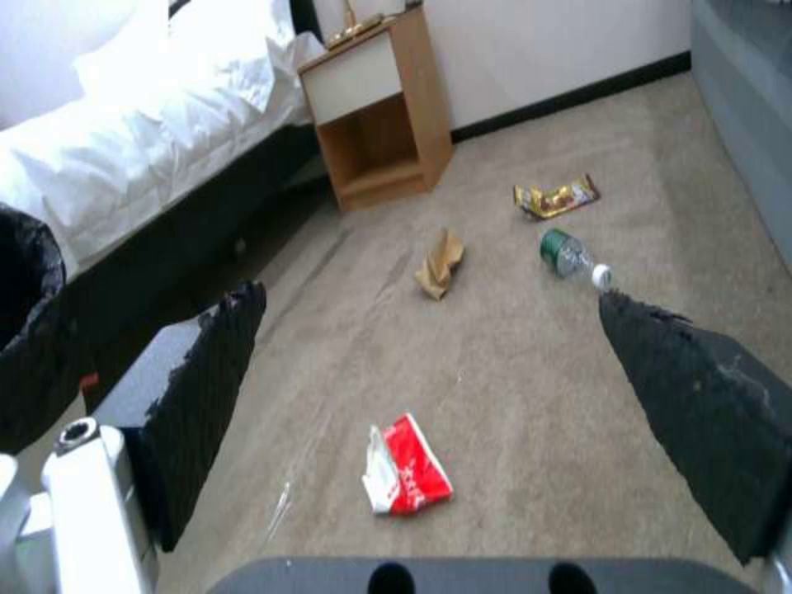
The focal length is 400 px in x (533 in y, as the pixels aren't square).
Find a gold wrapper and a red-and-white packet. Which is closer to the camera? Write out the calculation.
Gold wrapper: pixel (545, 205), depth: about 100.7 cm
Red-and-white packet: pixel (405, 479), depth: about 57.3 cm
Depths: 57.3 < 100.7
Answer: red-and-white packet
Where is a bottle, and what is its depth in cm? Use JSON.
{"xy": [562, 250], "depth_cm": 77.1}
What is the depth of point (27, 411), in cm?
46.6
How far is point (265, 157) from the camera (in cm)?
139.0
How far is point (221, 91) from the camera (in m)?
1.20
